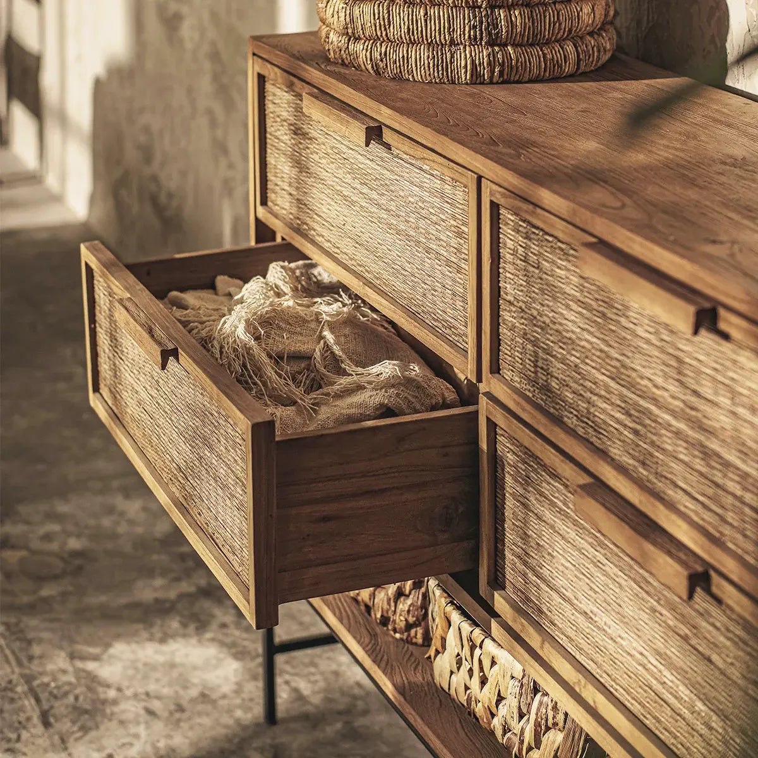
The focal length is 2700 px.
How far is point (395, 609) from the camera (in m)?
3.508
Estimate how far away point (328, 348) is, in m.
3.084
